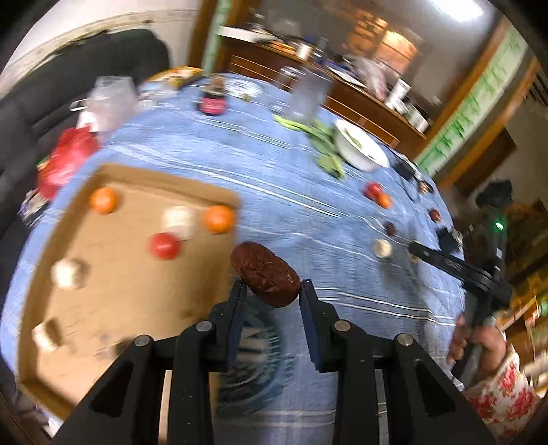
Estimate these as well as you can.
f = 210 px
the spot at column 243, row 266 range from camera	4.7 in
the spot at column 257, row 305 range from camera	8.6 in
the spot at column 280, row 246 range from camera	10.5 in
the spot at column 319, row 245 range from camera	11.4 in
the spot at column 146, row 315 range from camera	6.6 in
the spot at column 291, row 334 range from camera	8.4 in
